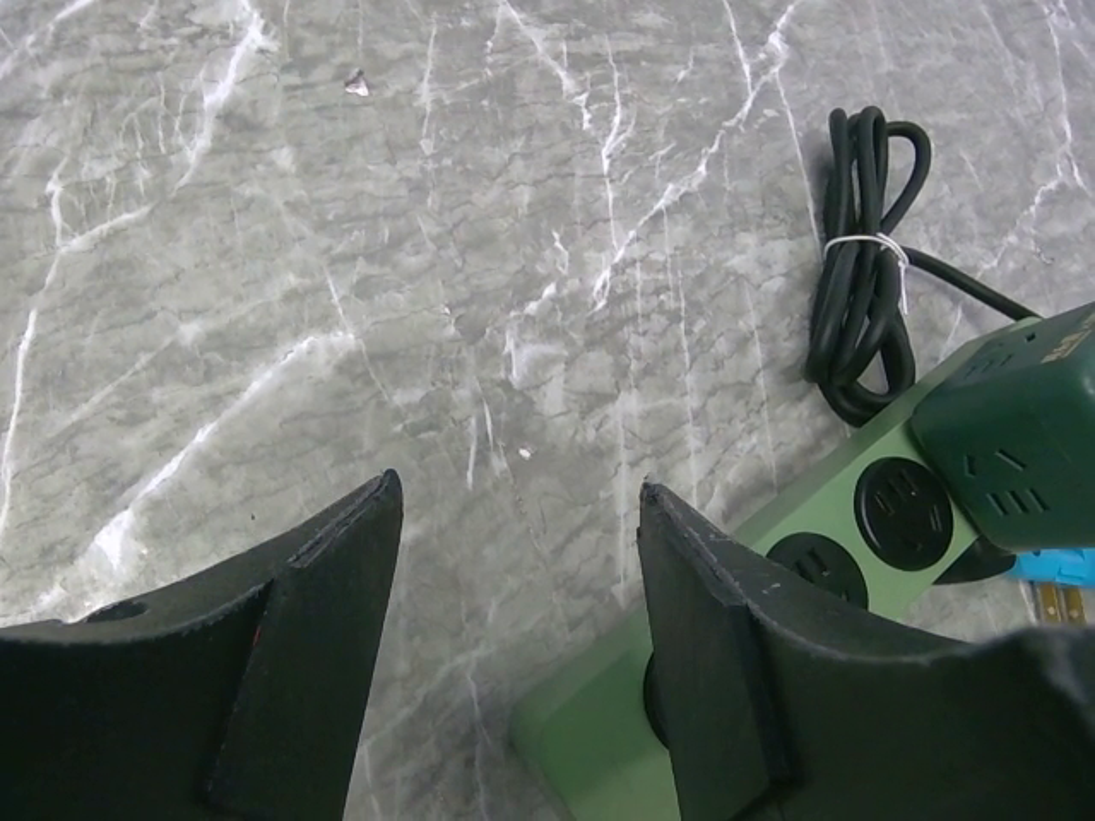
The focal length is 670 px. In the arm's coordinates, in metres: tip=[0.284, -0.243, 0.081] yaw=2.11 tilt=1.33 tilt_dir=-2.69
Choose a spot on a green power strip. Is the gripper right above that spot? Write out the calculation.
Green power strip: at (584, 736)
Where the gripper would land: (454, 557)
Offset right in the image ≈ 0.031 m
Offset up in the image ≈ -0.050 m
Image right, in the arm's axes = (cos(yaw), sin(yaw)) = (cos(2.11), sin(2.11)) = (-0.513, 0.858)
Image up, in the arm's axes = (-sin(yaw), cos(yaw)) = (-0.858, -0.513)
Move = offset right * image right + offset up * image up = 0.031 * (-0.513, 0.858) + (-0.050) * (-0.858, -0.513) = (0.027, 0.052) m
Goal = tip + move = (0.284, -0.243) + (0.027, 0.052) = (0.311, -0.191) m
Length of the move = sqrt(0.027^2 + 0.052^2) = 0.059 m
Lined up (within 0.02 m)? 0.059 >= 0.02, so no
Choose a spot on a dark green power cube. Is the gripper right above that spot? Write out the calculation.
Dark green power cube: at (1005, 428)
Where the gripper would land: (454, 557)
Offset right in the image ≈ 0.134 m
Offset up in the image ≈ 0.029 m
Image right, in the arm's axes = (cos(yaw), sin(yaw)) = (cos(2.11), sin(2.11)) = (-0.513, 0.858)
Image up, in the arm's axes = (-sin(yaw), cos(yaw)) = (-0.858, -0.513)
Move = offset right * image right + offset up * image up = 0.134 * (-0.513, 0.858) + 0.029 * (-0.858, -0.513) = (-0.094, 0.100) m
Goal = tip + move = (0.284, -0.243) + (-0.094, 0.100) = (0.190, -0.143) m
Length of the move = sqrt((-0.094)^2 + 0.100^2) = 0.137 m
Lined up (within 0.02 m)? 0.137 >= 0.02, so no
